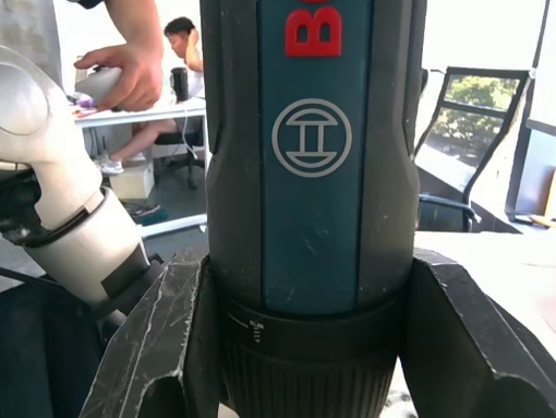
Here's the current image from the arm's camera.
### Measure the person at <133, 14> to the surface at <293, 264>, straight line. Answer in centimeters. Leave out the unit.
64.8

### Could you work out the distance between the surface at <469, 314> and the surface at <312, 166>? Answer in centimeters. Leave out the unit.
3.3

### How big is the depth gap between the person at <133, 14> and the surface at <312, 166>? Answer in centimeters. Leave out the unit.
54.4

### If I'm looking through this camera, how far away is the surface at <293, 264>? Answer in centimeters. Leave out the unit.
7.0

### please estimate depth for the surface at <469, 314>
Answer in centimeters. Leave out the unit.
6.4

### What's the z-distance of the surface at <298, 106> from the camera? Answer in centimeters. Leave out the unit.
6.2

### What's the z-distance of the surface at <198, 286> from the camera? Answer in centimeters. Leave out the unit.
7.3

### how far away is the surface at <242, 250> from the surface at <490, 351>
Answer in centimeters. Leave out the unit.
4.0

